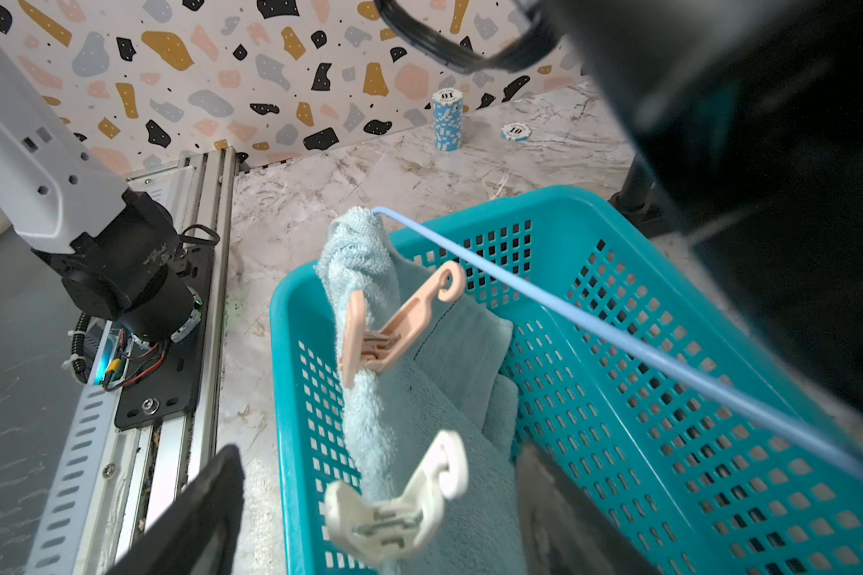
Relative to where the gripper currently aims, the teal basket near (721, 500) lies 20.4 cm to the right and 13.9 cm down.
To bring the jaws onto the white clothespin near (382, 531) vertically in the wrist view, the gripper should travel 2.4 cm down.
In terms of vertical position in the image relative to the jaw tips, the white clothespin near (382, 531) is further down.
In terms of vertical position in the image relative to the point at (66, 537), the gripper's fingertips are further up.
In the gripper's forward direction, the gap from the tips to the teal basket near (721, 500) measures 7.8 cm.
